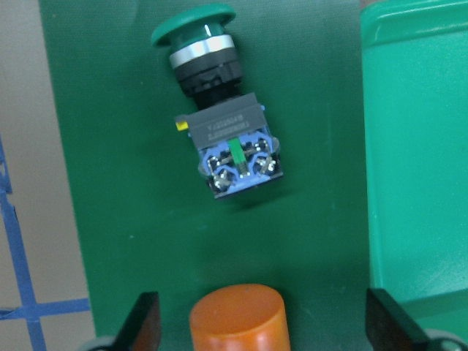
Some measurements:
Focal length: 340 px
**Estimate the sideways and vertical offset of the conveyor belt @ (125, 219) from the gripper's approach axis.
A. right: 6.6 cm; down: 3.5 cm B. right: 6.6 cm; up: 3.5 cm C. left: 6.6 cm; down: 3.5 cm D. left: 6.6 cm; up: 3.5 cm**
D.

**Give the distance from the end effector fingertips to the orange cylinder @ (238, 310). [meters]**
0.012 m

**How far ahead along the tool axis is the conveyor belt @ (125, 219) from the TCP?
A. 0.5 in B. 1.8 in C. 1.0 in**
A.

